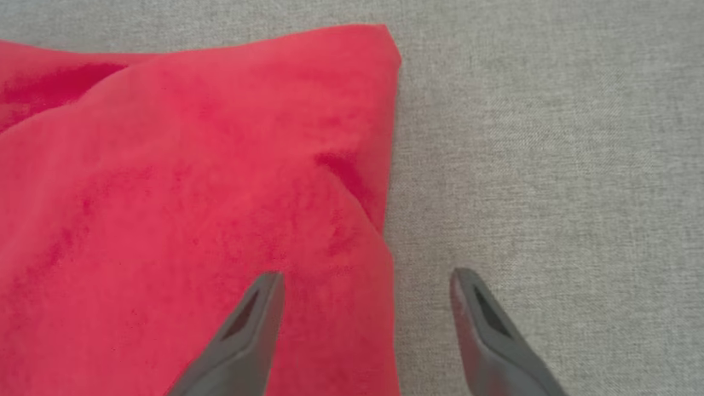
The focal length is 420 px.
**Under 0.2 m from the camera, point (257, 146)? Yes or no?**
Yes.

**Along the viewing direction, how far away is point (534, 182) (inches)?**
It's about 6.5 in away.

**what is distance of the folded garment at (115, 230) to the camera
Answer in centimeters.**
Its depth is about 14.5 cm.

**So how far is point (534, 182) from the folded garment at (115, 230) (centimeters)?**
Roughly 15.4 cm.

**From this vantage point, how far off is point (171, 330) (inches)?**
I'd estimate 5.3 in.

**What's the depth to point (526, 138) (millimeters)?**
It's roughly 170 mm from the lens.

